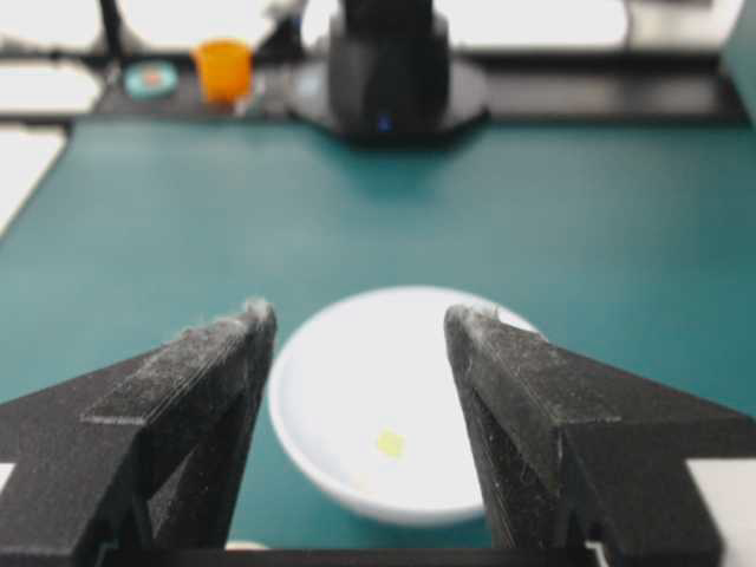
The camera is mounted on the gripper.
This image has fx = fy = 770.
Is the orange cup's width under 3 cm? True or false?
false
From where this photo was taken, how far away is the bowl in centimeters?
40.9 cm
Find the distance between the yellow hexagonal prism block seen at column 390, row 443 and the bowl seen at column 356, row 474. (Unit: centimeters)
2.7 cm
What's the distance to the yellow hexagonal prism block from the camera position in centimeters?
42.3 cm
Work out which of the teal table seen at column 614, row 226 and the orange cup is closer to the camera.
the teal table
